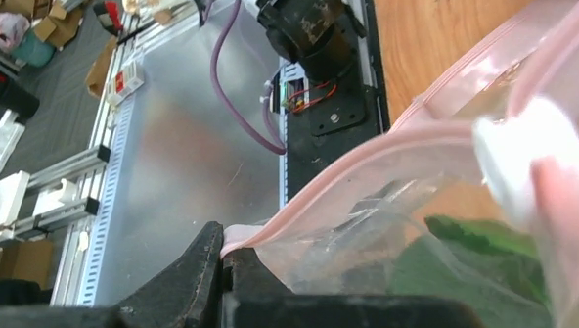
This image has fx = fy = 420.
i need the depth for the spot at (35, 73)
Answer:
Somewhere near 4.01 metres.
What's farther from the viewpoint: the spot at (41, 90) or the spot at (85, 166)?
Answer:
Farther: the spot at (41, 90)
What's nearer the camera in this picture, the spot at (488, 4) or the spot at (13, 26)?
Answer:
I'd say the spot at (488, 4).
How far away from the viewer does the spot at (452, 32) sit?
Answer:
0.50 metres or so.
Estimate depth: the spot at (88, 70).
Answer:
Maybe 3.29 metres.
